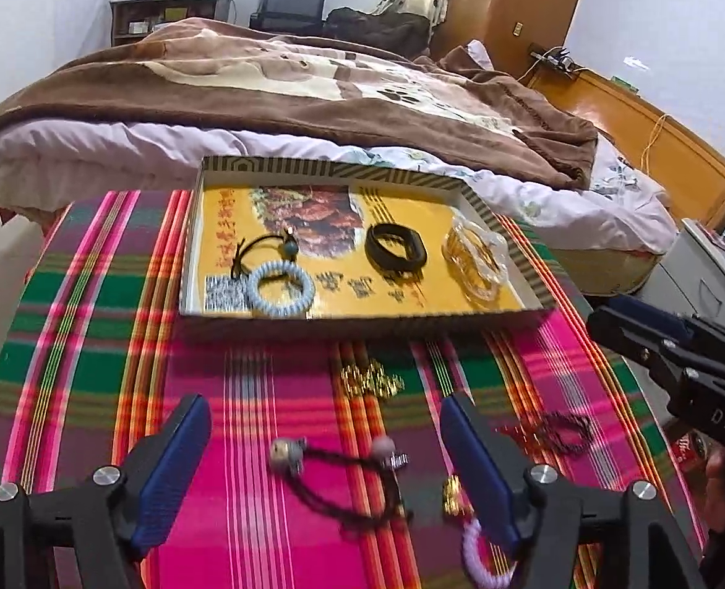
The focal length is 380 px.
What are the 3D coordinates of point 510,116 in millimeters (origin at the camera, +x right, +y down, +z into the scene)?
(635, -744, 1392)

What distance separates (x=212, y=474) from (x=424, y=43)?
276.2 cm

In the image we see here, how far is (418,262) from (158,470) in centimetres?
29.7

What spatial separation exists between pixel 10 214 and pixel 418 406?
915mm

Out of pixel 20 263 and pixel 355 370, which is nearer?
pixel 355 370

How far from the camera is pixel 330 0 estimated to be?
208.1cm

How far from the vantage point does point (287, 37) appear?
5.015ft

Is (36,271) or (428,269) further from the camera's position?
(428,269)

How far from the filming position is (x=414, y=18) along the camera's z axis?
2086mm

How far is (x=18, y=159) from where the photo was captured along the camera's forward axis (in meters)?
0.446

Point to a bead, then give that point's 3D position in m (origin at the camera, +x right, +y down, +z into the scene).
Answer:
(289,249), at (-0.063, -0.039, 0.321)

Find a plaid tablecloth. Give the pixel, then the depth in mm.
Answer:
(271,575), 155 mm

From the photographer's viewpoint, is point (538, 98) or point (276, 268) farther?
point (538, 98)

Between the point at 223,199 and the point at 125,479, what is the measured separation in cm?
34.8

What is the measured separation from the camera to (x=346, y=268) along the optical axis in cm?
33.5

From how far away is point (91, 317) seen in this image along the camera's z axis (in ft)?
0.756

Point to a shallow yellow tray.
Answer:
(509, 309)

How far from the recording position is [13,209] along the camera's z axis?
49.2cm

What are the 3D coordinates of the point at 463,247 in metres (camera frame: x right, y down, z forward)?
(0.099, -0.045, 0.361)

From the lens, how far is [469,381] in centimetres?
28.6
